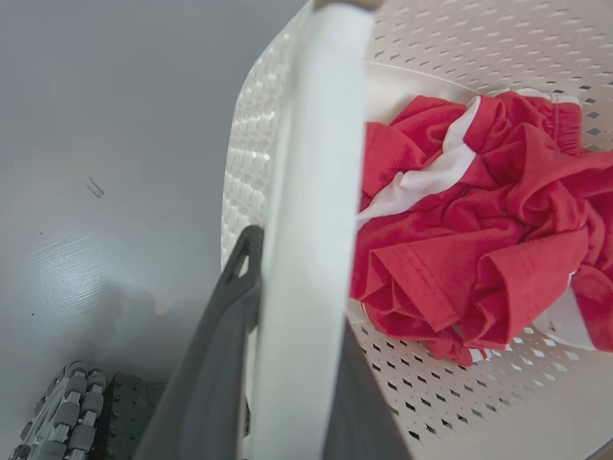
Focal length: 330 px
Operator: Compute the depth of the spot at column 429, row 172 in camera coordinates. Tell me briefly.
Robot: 19.9cm, roughly.
Operator: The spot at column 63, row 86 vs the spot at column 185, row 89, which is nearer the lens? Tell me briefly.
Robot: The spot at column 63, row 86 is closer.
Operator: Quick check: how far is the spot at column 63, row 86 from the spot at column 443, row 142? Tell me briefly.
Robot: It comes to 21.2cm.
